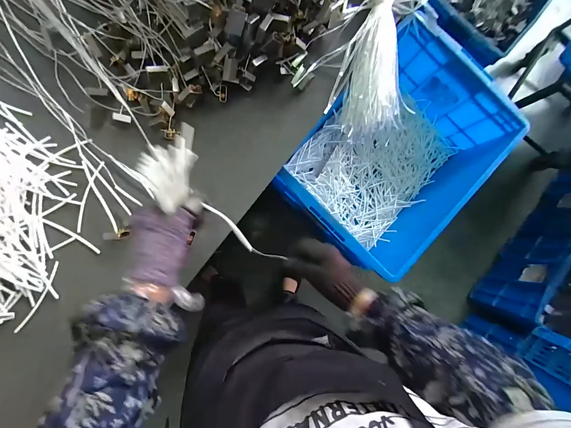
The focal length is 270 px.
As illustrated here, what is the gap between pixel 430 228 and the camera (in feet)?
2.07

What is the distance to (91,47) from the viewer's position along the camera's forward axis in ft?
1.46

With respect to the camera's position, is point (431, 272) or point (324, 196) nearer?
point (324, 196)

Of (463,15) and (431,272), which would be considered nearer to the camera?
(463,15)

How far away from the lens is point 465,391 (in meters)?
0.30

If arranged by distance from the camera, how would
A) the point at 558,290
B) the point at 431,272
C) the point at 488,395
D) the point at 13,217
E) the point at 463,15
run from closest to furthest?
the point at 488,395, the point at 13,217, the point at 558,290, the point at 463,15, the point at 431,272

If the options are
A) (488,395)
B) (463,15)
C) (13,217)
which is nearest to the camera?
(488,395)

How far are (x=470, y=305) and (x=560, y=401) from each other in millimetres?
423

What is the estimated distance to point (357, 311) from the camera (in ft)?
1.37

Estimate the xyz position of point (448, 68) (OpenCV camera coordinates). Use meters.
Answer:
(0.413, -0.370, 0.691)

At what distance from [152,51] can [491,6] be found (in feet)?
4.31

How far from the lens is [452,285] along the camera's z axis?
1274 millimetres

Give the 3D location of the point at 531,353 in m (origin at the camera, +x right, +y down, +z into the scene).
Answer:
(0.747, 0.426, 0.836)

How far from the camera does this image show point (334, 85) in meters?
0.49

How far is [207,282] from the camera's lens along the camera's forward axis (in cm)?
102.7

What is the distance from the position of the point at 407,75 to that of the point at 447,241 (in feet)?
2.91

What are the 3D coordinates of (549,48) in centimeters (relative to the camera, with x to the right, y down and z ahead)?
(120.6, -75.6, 124.4)

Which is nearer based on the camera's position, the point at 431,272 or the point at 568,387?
the point at 568,387

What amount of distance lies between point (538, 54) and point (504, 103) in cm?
91.3

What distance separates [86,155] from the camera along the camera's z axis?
0.46 metres

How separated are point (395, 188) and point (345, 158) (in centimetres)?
17.3

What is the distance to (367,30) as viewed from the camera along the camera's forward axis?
1.584ft

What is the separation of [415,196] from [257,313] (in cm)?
68.4
